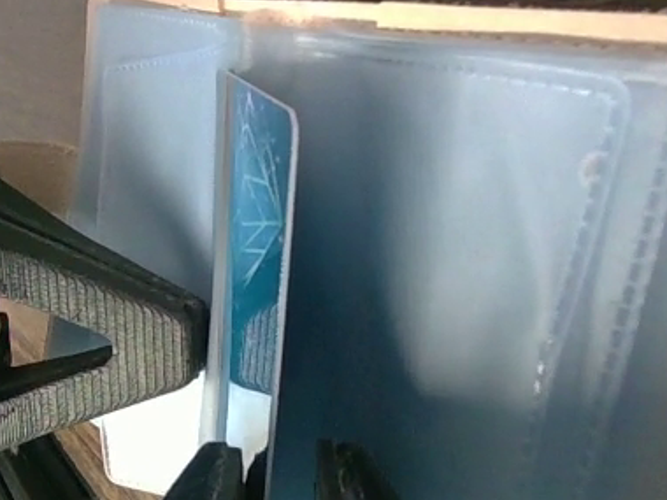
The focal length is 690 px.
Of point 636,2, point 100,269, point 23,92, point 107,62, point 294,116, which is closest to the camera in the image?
point 636,2

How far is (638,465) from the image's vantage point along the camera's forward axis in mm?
75

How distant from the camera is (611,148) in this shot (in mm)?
72

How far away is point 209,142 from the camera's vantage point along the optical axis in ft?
0.409

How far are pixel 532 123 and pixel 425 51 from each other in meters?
0.019

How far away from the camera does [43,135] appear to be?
0.207m

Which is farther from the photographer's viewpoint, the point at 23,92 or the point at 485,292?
the point at 23,92

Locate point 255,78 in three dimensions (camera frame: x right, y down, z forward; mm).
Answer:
(-13, -29, 116)

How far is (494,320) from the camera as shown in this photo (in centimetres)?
8.4

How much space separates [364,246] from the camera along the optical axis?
0.099 metres

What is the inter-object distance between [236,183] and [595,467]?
6.4cm

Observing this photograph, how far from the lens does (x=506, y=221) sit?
0.268 ft

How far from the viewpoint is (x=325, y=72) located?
10.4 centimetres

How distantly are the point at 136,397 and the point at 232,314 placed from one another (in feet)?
0.103

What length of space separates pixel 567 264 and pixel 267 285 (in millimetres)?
43

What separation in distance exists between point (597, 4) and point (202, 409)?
10.0cm

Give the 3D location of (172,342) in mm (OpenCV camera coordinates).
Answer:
(-30, 17, 124)

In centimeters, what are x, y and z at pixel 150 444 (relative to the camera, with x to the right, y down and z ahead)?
(-4.3, 4.5, 15.6)

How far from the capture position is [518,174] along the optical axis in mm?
80

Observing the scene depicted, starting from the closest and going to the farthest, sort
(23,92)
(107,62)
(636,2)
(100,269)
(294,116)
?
(636,2) → (294,116) → (100,269) → (107,62) → (23,92)

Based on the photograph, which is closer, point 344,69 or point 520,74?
point 520,74
